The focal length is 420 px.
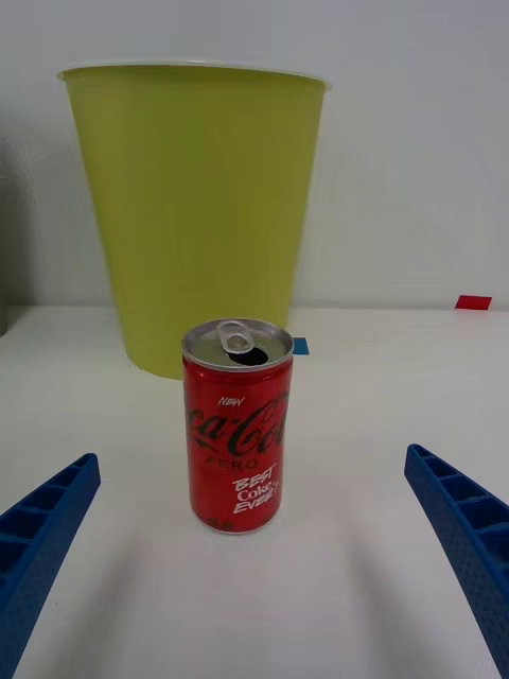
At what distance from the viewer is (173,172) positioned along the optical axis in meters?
0.270

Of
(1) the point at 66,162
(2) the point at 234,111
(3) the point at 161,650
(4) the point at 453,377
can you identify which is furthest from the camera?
(1) the point at 66,162

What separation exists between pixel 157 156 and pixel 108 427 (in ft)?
0.620

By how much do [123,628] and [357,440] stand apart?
0.600ft

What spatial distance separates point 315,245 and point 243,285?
0.647 feet

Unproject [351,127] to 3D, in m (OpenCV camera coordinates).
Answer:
(0.103, -0.222, 0.432)

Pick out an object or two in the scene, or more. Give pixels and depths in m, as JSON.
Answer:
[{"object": "red can", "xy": [237, 424], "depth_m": 0.184}, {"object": "light green bin", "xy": [195, 203], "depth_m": 0.281}]

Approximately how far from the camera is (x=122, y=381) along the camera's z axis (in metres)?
0.356

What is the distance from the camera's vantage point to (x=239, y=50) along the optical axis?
0.397m

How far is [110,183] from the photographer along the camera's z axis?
288 millimetres

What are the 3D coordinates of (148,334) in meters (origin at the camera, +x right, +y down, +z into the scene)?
(-0.087, -0.005, 0.347)

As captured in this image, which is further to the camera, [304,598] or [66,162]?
[66,162]

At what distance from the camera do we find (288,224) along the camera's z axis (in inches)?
12.92

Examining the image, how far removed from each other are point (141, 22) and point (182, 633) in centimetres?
47.7

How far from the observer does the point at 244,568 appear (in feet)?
0.670

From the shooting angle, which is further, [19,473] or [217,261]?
[217,261]

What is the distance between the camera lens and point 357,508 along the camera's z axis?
0.239 meters

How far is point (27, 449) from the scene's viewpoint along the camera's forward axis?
276mm
